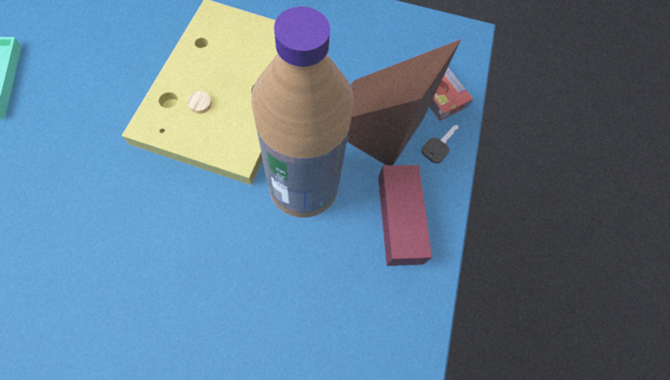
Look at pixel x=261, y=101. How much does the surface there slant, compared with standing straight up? 27 deg
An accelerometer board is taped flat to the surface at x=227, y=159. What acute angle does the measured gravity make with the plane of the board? 90 deg
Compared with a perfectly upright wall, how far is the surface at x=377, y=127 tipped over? 0 deg
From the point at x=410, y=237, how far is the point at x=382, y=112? 0.111 m
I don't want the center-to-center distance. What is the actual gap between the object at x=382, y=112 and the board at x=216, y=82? 0.040 m
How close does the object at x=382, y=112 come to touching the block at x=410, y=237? 0.010 m
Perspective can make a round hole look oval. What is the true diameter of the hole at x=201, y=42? 0.014 m
